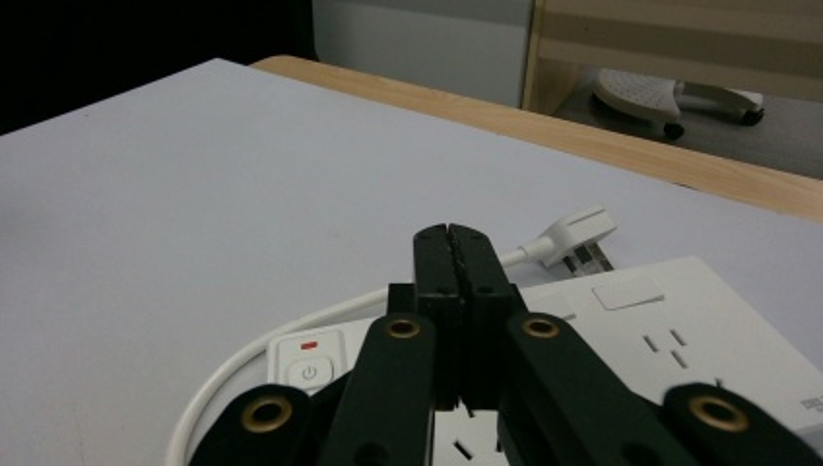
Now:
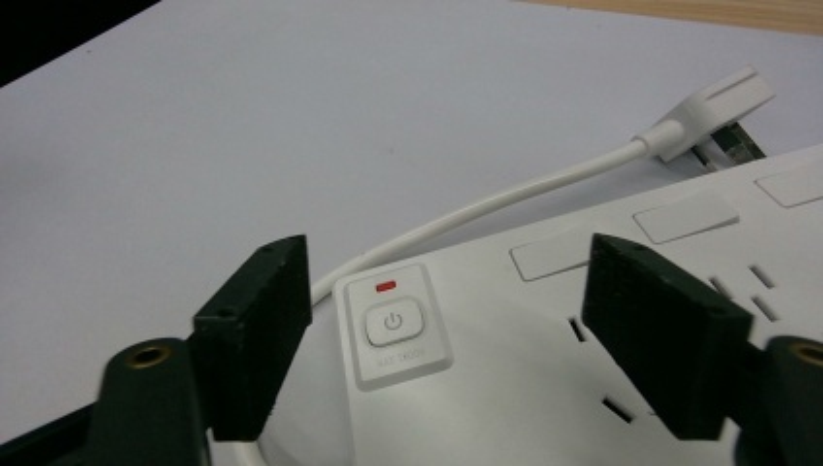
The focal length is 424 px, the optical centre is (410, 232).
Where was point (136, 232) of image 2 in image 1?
[105, 282]
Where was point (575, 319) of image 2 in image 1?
hidden
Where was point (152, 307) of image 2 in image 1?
[108, 350]
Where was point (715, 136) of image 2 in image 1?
[576, 252]
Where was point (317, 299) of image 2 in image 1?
[253, 355]
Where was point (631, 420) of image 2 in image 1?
[471, 458]
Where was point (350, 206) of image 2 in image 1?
[295, 278]
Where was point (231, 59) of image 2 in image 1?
[215, 139]
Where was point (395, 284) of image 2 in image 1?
[316, 344]
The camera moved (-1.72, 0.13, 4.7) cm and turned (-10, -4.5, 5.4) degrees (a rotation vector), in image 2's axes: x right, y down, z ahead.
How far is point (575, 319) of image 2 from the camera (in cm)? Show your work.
Same point in image 1: hidden, so can't triangulate
Depth ≈ 12.4 cm
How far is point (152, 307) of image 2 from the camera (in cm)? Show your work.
Same point in image 1: (108, 350)
Lens distortion: small
Corrected for the turn = (108, 350) rotated by (10, 4.5, -5.4) degrees = (173, 293)
Parallax in x = 173 - 152 = 21 px
Pixels from centre = 173 - 410 = -237 px
Depth = (focal length · move right - pixels from centre · move ahead) / parallax = (424 · (-1.72) - (-237) · 4.7) / 21 = (-729.28 - (-1113.9)) / 21 = 384.62 / 21 = 18.3 cm
